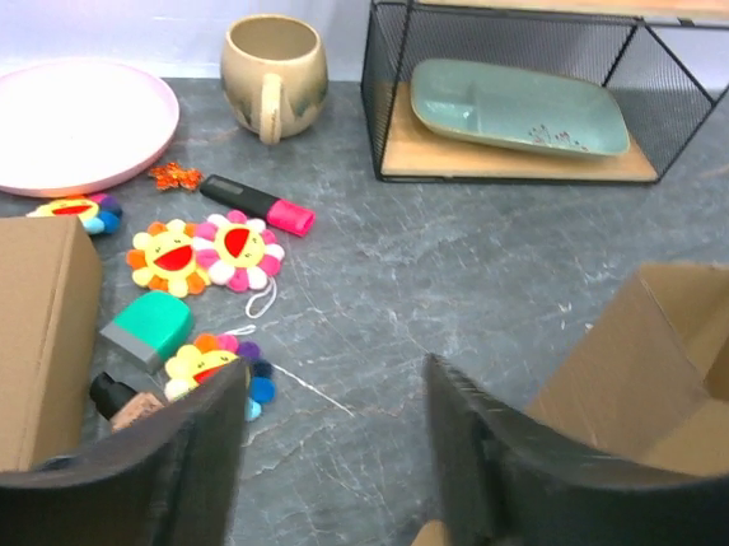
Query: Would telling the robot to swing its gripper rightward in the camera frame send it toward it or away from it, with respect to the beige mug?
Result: away from it
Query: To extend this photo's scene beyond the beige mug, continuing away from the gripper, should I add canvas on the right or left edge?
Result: left
